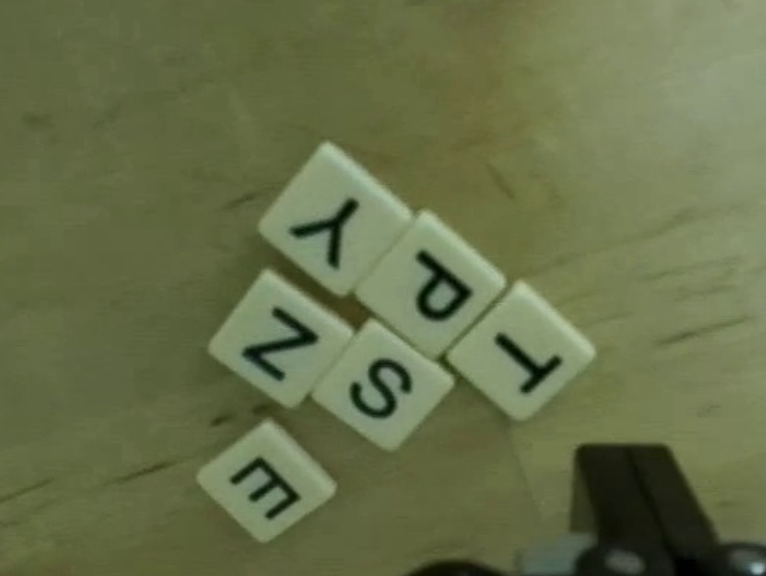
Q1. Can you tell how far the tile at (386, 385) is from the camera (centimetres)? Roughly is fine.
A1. 19 centimeters, roughly.

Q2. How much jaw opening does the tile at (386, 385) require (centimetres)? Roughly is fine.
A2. 2 centimeters wide.

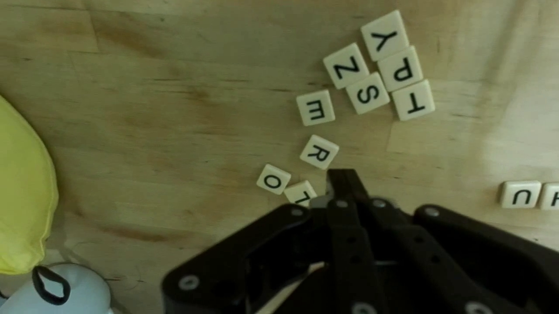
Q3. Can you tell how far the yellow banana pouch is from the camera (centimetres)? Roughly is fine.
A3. 22 centimeters, roughly.

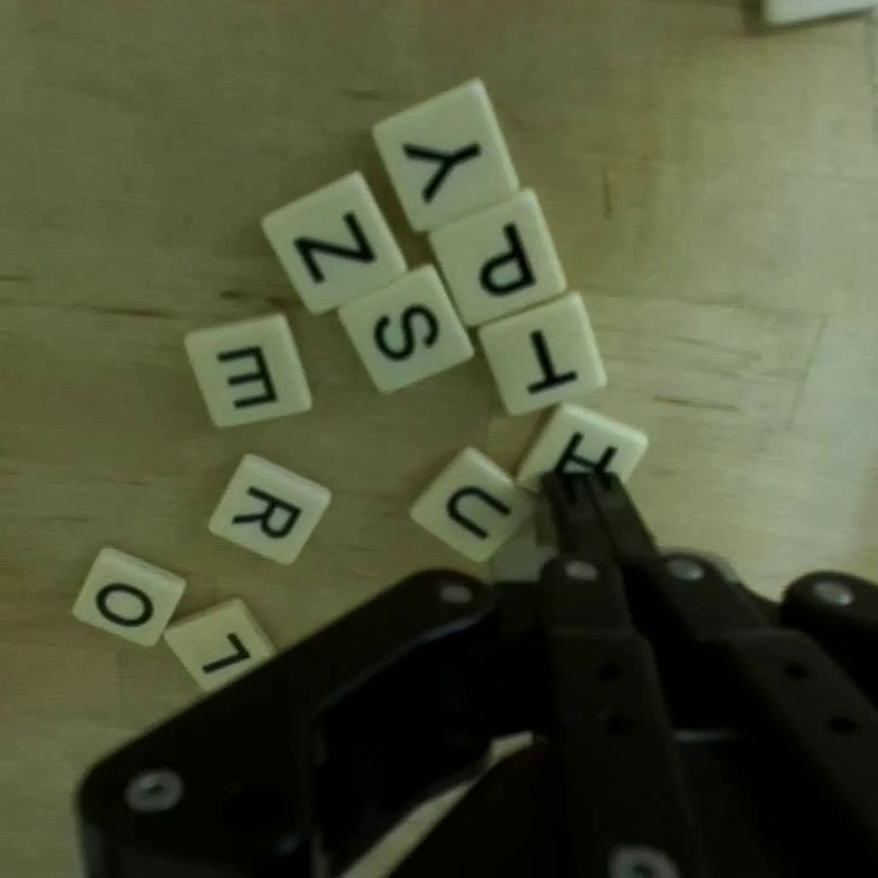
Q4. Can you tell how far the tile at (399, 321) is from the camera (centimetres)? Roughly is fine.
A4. 15 centimeters, roughly.

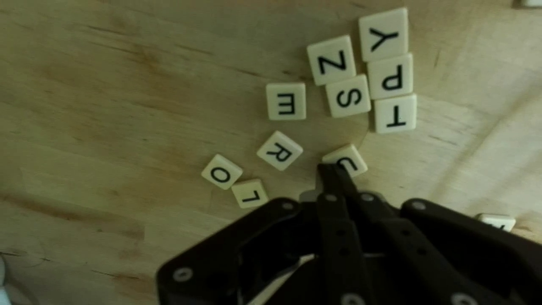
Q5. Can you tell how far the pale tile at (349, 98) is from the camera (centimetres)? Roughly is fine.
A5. 15 centimeters, roughly.

